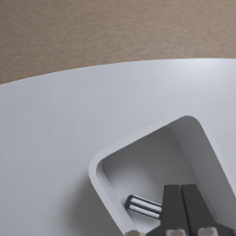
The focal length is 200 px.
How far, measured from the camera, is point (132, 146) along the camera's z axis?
264mm

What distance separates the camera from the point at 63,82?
0.281 meters

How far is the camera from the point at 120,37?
1208mm

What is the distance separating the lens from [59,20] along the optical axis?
4.018 feet

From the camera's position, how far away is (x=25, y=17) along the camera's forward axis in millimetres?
1230

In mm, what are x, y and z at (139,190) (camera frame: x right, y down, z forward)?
(27, 98, 254)

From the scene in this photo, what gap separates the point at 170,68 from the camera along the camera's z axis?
11.40 inches

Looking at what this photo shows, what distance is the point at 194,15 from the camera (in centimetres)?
126.9

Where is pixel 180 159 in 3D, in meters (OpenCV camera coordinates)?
(0.086, 0.059, 0.262)

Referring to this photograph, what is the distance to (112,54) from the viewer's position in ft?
3.890
